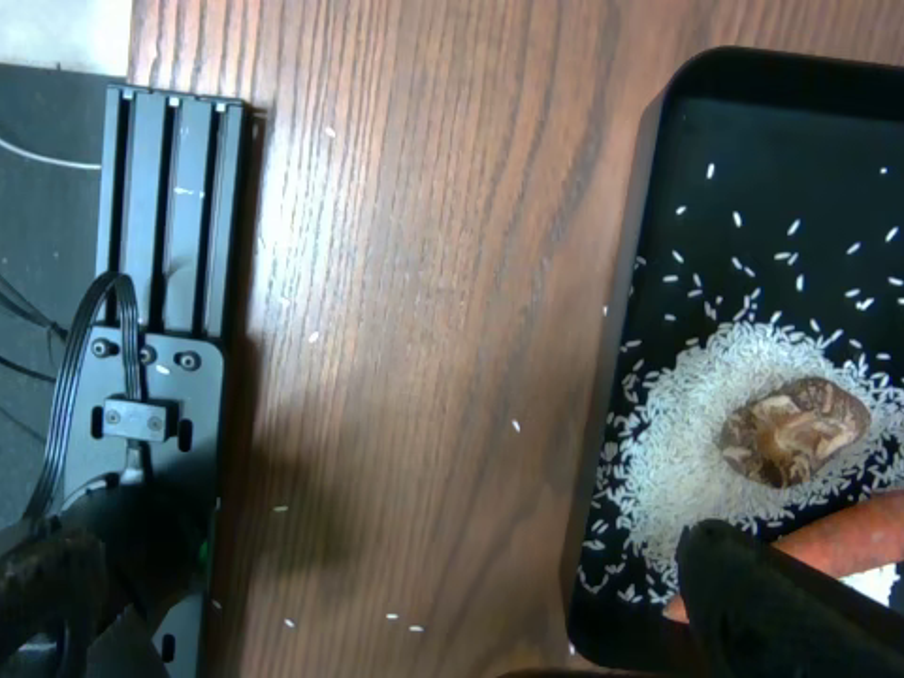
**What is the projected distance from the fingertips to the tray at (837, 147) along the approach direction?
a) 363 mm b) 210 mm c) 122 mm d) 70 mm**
b) 210 mm

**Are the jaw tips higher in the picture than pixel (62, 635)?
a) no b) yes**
b) yes

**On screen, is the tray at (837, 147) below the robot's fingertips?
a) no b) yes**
a) no

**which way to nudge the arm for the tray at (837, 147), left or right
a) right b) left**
a) right

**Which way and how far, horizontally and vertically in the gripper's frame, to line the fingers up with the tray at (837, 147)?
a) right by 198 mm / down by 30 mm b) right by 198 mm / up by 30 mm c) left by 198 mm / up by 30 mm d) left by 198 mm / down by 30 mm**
b) right by 198 mm / up by 30 mm

